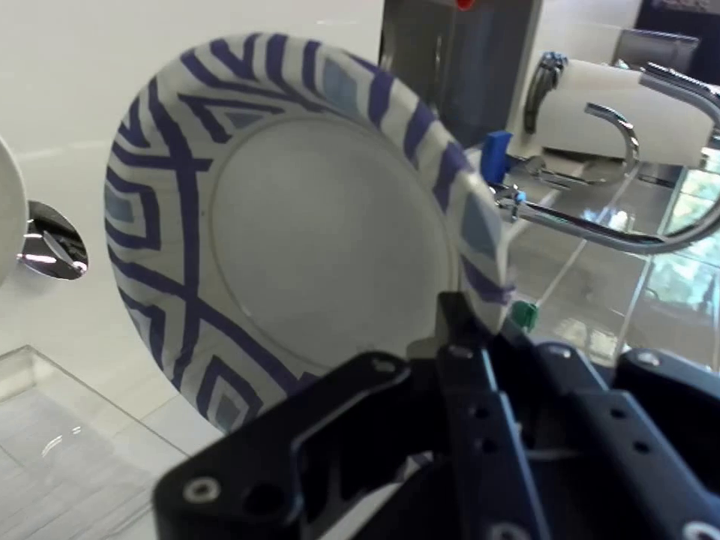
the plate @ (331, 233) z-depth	0.198 m
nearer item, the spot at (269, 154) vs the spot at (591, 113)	the spot at (269, 154)
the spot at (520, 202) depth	0.814 m
